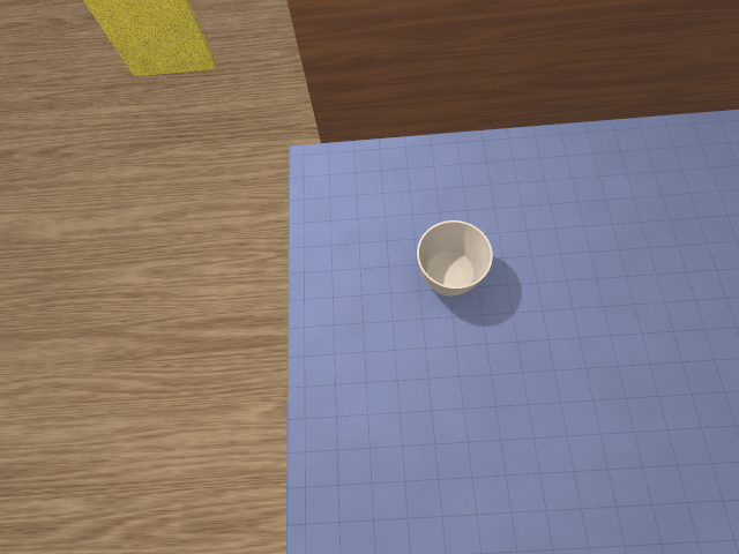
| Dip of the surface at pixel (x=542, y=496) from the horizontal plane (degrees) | 0 |
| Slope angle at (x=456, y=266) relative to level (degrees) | 0 |
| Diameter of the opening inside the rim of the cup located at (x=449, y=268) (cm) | 7.7 |
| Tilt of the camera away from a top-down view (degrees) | 22 |
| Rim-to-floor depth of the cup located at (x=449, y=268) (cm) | 5.3 |
